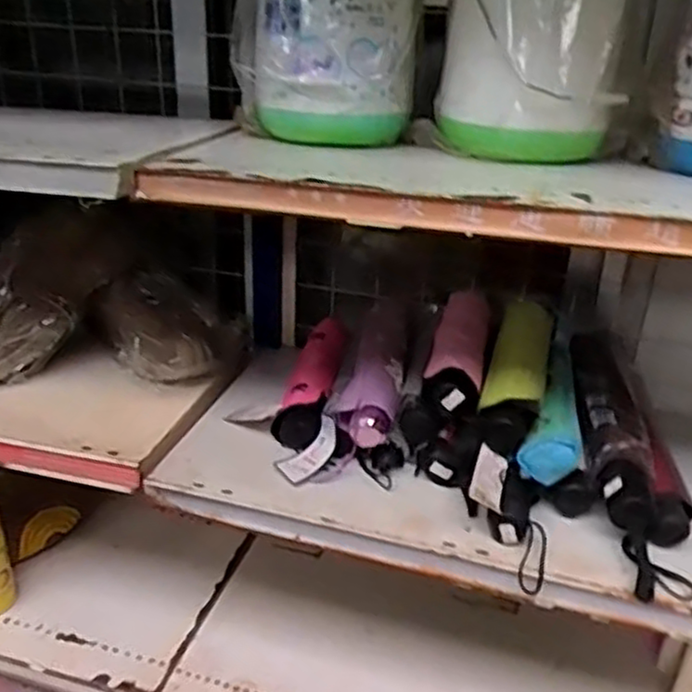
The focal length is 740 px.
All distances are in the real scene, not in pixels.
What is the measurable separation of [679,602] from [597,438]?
16.1cm

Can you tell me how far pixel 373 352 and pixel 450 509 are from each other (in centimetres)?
19.2

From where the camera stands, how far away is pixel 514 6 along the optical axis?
62.5cm

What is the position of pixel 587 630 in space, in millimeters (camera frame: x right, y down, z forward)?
(306, 360, 933)

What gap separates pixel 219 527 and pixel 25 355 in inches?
16.25

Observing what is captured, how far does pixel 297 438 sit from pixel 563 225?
1.185 ft

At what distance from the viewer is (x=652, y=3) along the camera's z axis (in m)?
0.779

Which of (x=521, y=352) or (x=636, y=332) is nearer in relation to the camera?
(x=521, y=352)

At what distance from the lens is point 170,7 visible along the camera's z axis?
3.133 feet

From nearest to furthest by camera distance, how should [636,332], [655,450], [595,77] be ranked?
[595,77], [655,450], [636,332]

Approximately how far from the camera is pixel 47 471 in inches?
27.67

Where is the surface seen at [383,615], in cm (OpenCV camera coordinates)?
(5.0, 36.1, 98.6)

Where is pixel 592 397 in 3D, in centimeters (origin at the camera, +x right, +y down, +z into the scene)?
(25.0, 5.2, 74.7)

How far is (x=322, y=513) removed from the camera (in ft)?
2.302

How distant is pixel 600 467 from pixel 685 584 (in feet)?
0.393

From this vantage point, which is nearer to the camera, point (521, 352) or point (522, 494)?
point (522, 494)

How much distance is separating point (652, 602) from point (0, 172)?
26.20 inches

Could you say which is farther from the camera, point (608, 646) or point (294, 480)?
point (608, 646)

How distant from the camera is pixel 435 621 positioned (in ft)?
3.212

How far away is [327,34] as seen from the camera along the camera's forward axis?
68.5 cm

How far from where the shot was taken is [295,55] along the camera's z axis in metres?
0.704

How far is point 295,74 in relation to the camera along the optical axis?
71.0 centimetres

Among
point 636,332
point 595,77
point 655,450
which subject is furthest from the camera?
point 636,332
